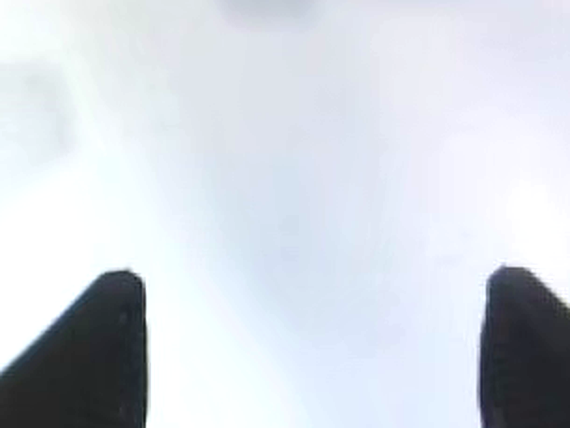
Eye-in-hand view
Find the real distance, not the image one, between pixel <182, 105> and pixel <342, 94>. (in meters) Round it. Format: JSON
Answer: {"result_m": 0.04}
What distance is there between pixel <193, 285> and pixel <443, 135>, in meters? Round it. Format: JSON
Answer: {"result_m": 0.08}
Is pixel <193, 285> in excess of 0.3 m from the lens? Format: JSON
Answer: {"result": false}
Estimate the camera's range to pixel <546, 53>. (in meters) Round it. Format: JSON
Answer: {"result_m": 0.25}
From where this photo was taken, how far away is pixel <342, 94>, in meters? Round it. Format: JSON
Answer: {"result_m": 0.24}
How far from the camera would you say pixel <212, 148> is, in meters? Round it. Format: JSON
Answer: {"result_m": 0.24}
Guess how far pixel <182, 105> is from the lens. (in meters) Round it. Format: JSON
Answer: {"result_m": 0.24}
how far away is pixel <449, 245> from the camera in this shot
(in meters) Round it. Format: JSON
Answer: {"result_m": 0.25}
